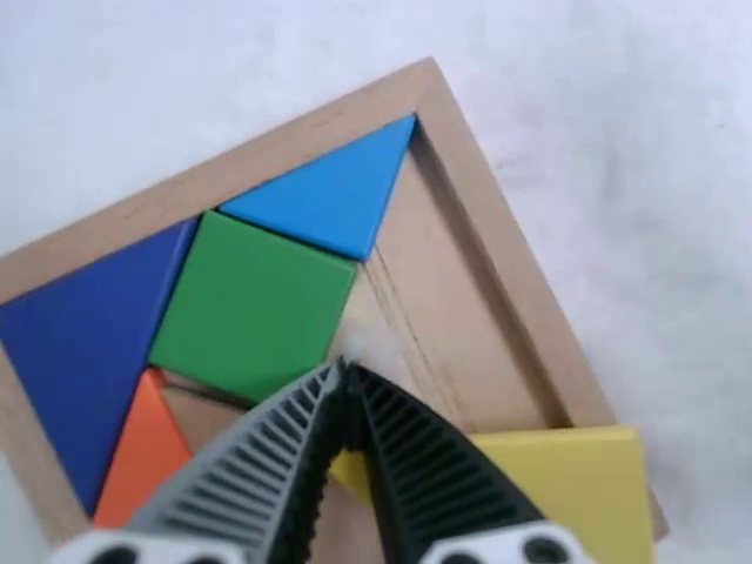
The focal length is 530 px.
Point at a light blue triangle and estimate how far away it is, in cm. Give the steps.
Pixel: (329, 194)
Endpoints: (315, 160), (362, 260)
Span in pixels = sqrt((362 - 315)^2 + (260 - 160)^2) = 110 px
Physical span ≈ 2.4 cm
Depth = focal length * physical span / span in pixels = 530 * 2.4 / 110 = 11.6 cm
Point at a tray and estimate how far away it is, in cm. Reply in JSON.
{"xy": [501, 241], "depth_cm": 11.9}
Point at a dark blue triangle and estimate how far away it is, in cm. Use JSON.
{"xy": [72, 342], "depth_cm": 11.1}
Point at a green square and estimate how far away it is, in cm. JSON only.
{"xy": [253, 304], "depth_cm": 11.3}
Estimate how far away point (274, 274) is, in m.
0.11
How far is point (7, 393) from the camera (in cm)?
11.0
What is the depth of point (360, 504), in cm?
12.0
